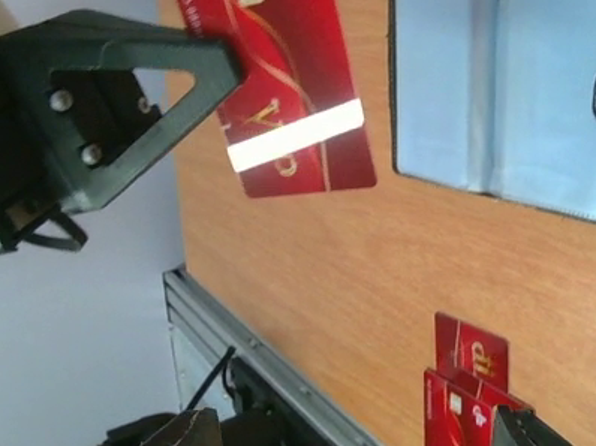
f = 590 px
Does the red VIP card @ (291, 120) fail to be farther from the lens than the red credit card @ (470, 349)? yes
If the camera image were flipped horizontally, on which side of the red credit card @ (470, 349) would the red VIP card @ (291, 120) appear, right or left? right
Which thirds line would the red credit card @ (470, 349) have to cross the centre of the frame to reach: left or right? left
